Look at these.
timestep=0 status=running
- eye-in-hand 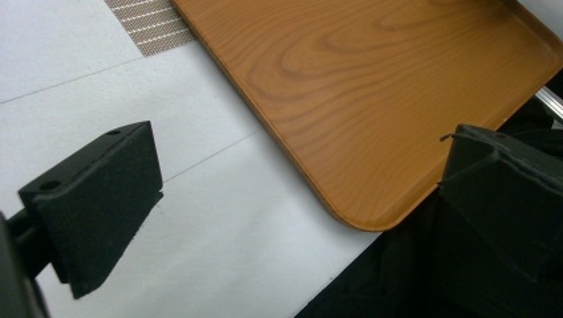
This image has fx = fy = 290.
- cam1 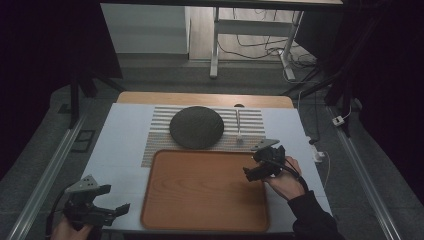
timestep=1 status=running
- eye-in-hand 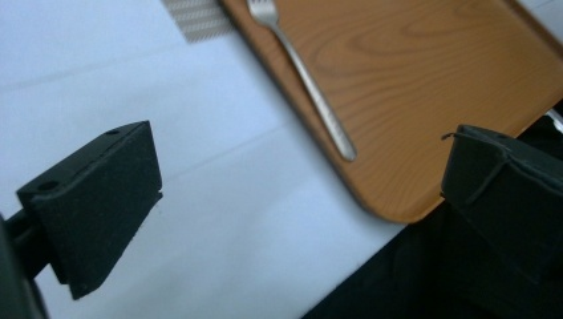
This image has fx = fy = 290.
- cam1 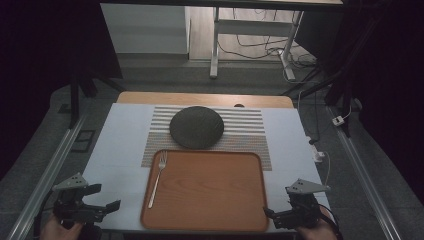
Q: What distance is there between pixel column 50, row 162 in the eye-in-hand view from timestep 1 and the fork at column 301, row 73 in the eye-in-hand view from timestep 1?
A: 17.4 cm.
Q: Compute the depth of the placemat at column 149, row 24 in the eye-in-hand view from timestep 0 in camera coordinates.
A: 22.0 cm.
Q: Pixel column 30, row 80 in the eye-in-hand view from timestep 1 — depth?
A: 17.1 cm.
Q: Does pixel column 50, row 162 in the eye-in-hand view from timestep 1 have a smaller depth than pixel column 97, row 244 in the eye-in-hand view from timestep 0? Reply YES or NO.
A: NO.
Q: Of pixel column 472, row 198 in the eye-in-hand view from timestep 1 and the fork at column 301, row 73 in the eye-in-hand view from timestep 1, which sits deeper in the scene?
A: The fork at column 301, row 73 in the eye-in-hand view from timestep 1.
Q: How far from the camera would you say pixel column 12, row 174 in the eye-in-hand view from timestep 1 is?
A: 14.9 cm.
